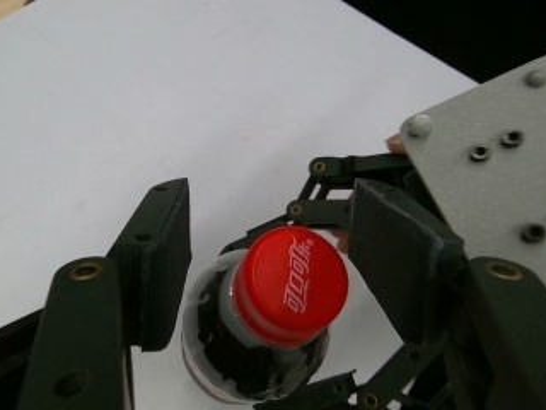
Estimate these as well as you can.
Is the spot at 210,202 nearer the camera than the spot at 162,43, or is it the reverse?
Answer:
spot at 210,202
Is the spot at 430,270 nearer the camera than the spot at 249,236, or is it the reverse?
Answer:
spot at 430,270
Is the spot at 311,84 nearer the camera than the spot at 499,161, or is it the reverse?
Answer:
spot at 499,161
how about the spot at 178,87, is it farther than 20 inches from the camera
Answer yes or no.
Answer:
no
